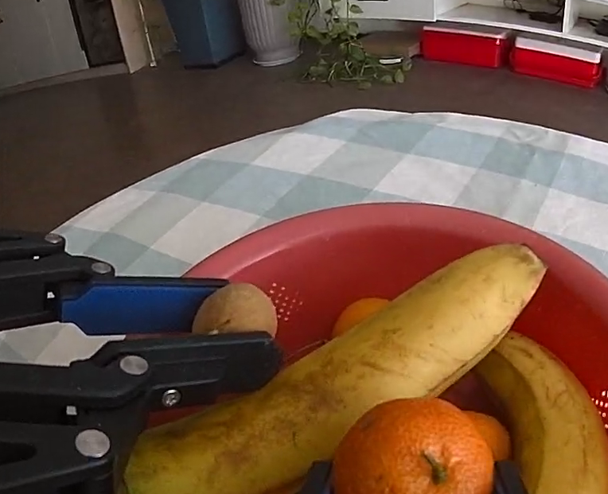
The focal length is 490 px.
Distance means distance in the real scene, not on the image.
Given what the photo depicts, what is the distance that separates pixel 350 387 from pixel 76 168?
2.015 meters

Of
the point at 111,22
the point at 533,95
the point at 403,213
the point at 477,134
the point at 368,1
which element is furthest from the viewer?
the point at 111,22

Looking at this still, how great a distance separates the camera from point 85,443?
82 mm

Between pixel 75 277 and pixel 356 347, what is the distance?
92mm

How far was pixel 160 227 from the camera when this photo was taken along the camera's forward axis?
33.3 centimetres

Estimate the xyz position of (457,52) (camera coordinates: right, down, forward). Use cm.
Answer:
(57.9, -83.2, 184.3)

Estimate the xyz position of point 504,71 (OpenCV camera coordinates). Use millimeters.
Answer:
(758, -746, 1781)

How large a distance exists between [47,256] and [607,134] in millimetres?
1605

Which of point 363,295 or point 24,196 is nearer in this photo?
point 363,295

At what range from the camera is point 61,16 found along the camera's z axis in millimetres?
2890

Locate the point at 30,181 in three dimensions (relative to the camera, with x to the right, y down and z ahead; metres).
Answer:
(-1.225, -0.346, 1.927)

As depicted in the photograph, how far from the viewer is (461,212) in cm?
20.0

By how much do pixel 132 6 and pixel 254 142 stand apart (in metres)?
2.818

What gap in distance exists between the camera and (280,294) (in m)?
0.210

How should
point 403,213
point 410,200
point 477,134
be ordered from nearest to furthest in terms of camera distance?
1. point 403,213
2. point 410,200
3. point 477,134

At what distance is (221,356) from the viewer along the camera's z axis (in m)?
0.129

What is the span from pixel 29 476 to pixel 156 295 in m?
0.088

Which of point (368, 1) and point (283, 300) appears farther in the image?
point (368, 1)

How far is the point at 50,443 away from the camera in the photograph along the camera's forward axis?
0.078 m

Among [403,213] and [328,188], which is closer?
[403,213]

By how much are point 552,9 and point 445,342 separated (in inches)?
80.02

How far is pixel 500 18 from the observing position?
5.436 feet

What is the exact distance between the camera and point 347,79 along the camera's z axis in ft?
6.159
